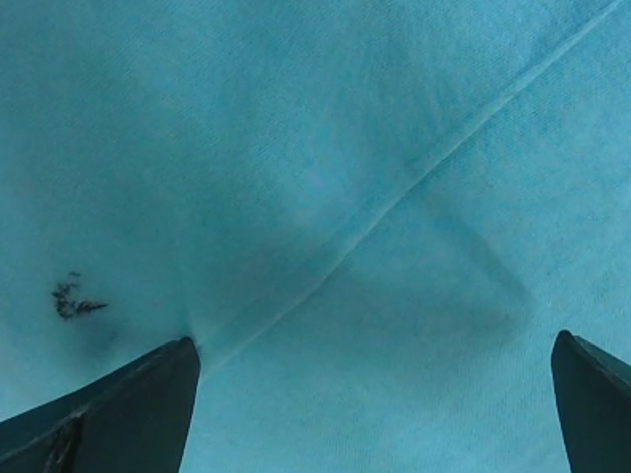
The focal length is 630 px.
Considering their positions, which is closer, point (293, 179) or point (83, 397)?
point (83, 397)

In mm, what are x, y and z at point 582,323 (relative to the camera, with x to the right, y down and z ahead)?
(70, 23, 156)

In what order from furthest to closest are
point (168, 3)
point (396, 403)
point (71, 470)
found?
point (396, 403), point (168, 3), point (71, 470)

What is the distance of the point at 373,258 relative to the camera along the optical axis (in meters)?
0.146

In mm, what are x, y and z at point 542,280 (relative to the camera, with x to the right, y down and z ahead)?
(56, 11, 149)

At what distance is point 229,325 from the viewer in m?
0.155

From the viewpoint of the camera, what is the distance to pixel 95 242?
14.3 centimetres

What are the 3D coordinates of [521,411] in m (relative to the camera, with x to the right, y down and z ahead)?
(0.059, 0.050, 0.173)

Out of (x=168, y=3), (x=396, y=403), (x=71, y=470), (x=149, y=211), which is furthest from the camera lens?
(x=396, y=403)

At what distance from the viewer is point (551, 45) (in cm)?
12.0

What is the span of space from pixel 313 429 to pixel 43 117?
0.104 meters

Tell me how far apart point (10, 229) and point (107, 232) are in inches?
0.80

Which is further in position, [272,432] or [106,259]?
[272,432]

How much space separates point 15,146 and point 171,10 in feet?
0.141

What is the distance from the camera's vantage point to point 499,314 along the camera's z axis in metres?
0.155

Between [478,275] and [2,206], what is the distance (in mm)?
107

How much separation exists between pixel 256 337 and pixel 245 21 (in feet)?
0.247

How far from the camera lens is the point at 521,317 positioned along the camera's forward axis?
0.509 ft

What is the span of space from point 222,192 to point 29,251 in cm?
4.6

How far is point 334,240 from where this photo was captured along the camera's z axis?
5.63 inches

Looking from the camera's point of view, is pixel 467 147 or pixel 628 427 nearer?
pixel 628 427

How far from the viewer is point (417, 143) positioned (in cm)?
13.1

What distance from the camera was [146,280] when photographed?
148 mm
